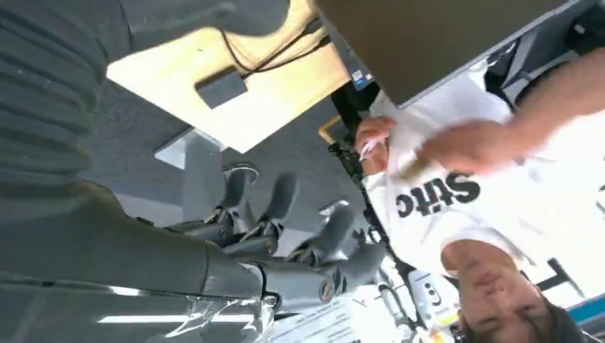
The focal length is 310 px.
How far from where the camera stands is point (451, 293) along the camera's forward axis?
1.81 m

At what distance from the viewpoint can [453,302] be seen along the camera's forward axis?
1797mm

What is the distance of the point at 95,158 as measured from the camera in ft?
4.90
